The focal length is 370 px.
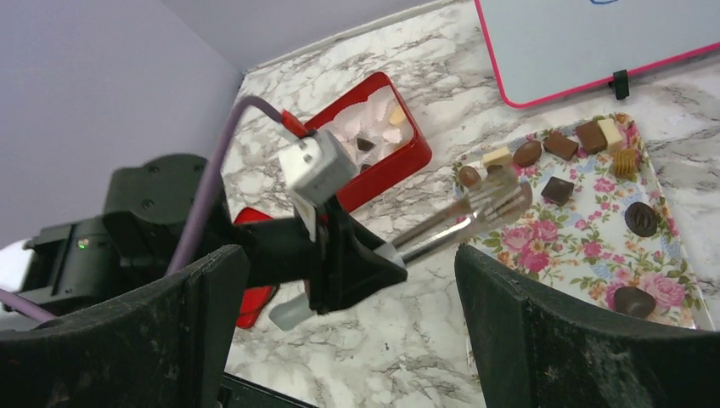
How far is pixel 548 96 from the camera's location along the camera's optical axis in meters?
0.467

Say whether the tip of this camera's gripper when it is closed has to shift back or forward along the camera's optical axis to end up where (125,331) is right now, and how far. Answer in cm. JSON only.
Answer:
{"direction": "back", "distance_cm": 7.5}

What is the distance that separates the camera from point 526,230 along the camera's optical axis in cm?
43.2

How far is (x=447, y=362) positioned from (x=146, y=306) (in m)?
0.400

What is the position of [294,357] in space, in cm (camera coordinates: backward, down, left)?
(-53.5, 22.0, 9.9)

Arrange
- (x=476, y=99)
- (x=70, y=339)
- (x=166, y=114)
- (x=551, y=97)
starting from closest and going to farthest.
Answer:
(x=70, y=339) → (x=551, y=97) → (x=476, y=99) → (x=166, y=114)

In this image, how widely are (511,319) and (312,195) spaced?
0.582 ft

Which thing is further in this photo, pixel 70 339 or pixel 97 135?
pixel 97 135

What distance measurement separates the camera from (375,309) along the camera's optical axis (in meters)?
0.498

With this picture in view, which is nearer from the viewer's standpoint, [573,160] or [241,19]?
[573,160]

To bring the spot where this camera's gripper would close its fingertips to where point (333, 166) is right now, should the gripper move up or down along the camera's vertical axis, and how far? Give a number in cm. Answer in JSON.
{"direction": "up", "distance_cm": 4.5}

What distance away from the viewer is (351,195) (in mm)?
565

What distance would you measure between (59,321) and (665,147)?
20.18 inches

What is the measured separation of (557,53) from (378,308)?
0.392 m

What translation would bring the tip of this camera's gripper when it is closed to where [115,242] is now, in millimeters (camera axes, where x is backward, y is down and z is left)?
(-78, 4, 148)

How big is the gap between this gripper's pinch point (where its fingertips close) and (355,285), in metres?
0.184

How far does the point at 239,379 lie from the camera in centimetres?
57.0

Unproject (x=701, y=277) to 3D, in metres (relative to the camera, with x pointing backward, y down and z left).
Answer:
(-0.334, 0.065, -0.312)

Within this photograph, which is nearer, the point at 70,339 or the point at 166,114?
the point at 70,339

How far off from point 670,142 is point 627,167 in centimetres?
6.2

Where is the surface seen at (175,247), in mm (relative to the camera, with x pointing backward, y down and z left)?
(-229, 26, 117)

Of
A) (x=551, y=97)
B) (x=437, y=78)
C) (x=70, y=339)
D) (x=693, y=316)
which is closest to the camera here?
(x=70, y=339)

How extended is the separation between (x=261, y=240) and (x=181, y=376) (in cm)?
19.5

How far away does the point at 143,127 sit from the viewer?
836 millimetres

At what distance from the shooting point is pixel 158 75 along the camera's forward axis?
2.846 feet

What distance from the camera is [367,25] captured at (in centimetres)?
79.9

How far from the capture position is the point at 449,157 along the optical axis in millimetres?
539
